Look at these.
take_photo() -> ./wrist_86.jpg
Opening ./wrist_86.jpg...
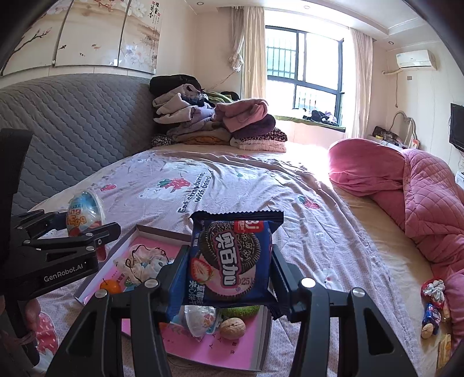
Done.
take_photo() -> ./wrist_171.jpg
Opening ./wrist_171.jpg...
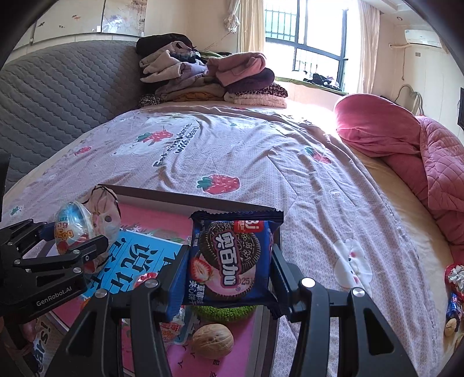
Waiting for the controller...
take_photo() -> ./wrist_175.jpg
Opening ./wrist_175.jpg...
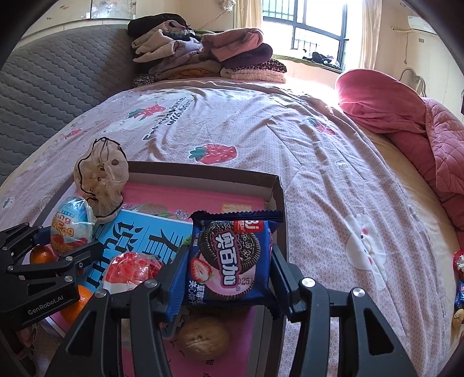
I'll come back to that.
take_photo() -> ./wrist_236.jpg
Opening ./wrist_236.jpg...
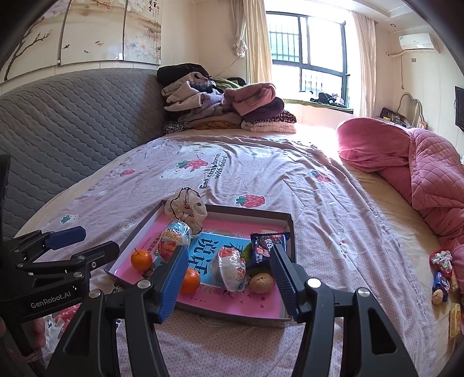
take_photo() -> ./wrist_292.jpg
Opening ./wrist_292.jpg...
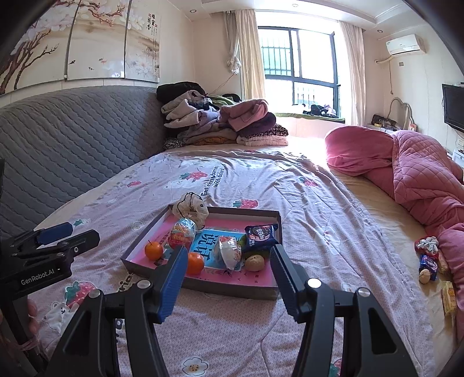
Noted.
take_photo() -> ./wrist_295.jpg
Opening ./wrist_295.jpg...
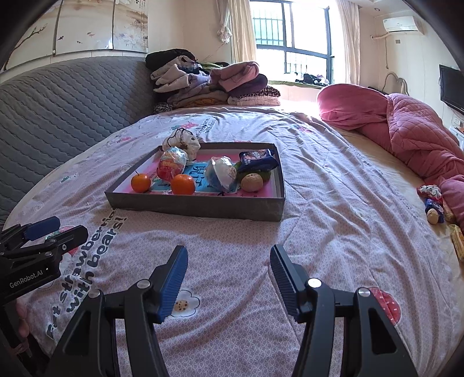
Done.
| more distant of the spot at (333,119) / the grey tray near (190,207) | the spot at (333,119) |
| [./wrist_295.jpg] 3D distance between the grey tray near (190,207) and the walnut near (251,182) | 3.8 inches |
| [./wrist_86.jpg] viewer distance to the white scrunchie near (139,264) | 9.7 inches |
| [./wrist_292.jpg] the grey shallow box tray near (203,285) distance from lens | 10.3 inches |
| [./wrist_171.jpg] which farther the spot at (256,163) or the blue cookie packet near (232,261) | the spot at (256,163) |
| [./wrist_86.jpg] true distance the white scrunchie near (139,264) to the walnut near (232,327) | 6.7 inches |
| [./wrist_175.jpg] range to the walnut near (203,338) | 3.3 inches |
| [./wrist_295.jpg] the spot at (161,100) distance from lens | 48.1 inches |
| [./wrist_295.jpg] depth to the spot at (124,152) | 19.6 inches |
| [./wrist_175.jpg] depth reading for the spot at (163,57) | 29.7 inches |
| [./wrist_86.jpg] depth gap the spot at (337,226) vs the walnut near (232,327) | 9.4 inches |
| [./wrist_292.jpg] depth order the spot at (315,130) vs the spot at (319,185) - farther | the spot at (315,130) |
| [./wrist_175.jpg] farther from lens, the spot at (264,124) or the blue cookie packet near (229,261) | the spot at (264,124) |
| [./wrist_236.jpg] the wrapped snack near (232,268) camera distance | 9.0 inches |
